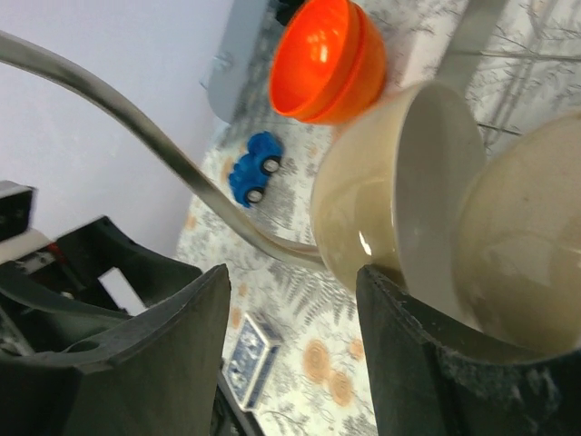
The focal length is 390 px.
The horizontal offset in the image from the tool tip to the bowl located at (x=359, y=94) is 2.2 inches right.
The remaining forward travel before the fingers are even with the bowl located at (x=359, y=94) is 8.6 inches.
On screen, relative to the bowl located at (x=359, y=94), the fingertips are lower.
